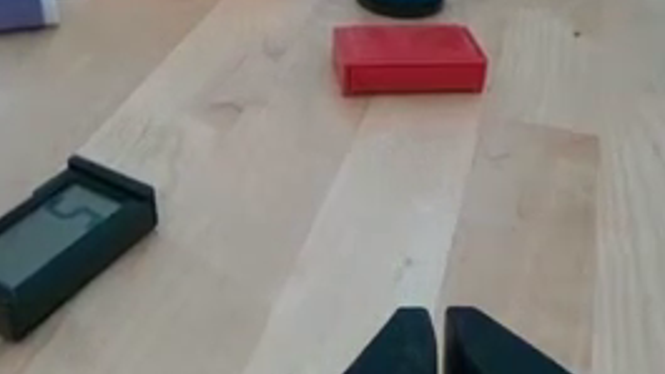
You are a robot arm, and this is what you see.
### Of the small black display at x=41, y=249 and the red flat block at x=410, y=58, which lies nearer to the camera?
The small black display, by the look of it.

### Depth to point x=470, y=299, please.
Estimated at 252 mm.

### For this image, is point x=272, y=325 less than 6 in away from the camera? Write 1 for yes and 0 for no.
0

